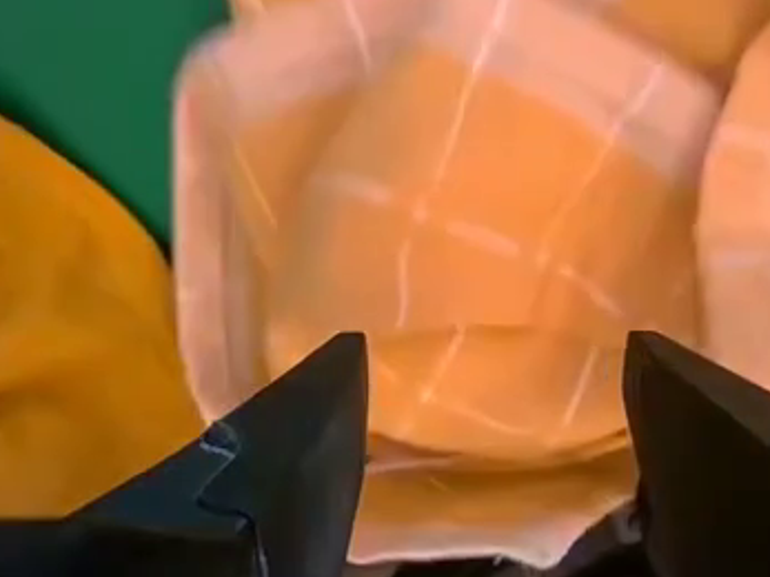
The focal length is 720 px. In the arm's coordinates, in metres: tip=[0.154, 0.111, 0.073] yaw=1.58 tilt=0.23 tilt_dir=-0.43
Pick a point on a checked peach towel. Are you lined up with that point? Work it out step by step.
Checked peach towel: at (629, 185)
Where the gripper would land: (522, 206)
Gap right in the picture ≈ 0.023 m
Gap up in the picture ≈ 0.002 m
Picture right, in the arm's axes = (cos(yaw), sin(yaw)) = (cos(1.58), sin(1.58)) = (-0.009, 1.000)
Picture up, in the arm's axes = (-sin(yaw), cos(yaw)) = (-1.000, -0.009)
Move = gap right * picture right + gap up * picture up = 0.023 * (-0.009, 1.000) + 0.002 * (-1.000, -0.009) = (-0.002, 0.023) m
New position = tip + move = (0.154, 0.111) + (-0.002, 0.023) = (0.152, 0.134) m
Distance to move = sqrt((-0.002)^2 + 0.023^2) = 0.023 m
Lined up (within 0.02 m)? 0.023 >= 0.02, so no
